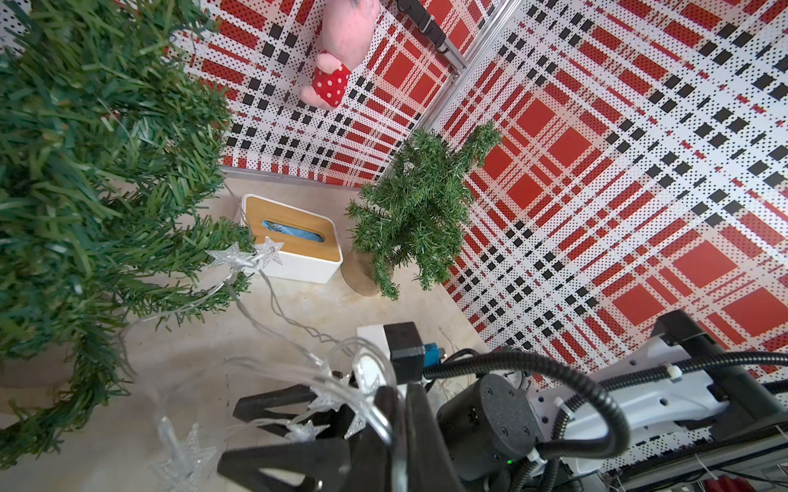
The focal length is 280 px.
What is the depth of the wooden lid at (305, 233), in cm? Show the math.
True size ≈ 16.7 cm
Edge pixels: (246, 216), (338, 244)
Size in the image = √((338 - 246)² + (244 - 216)²) = 96 px
Depth = focal length × true size / size in the image = 280 × 16.7 / 96 = 48.7 cm
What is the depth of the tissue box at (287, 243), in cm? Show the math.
True size ≈ 13.5 cm
Edge pixels: (277, 277), (298, 208)
Size in the image = √((298 - 277)² + (277 - 208)²) = 72 px
Depth = focal length × true size / size in the image = 280 × 13.5 / 72 = 52.5 cm
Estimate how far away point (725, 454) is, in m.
0.568
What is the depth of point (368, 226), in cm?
51.6
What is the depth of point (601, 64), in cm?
65.2
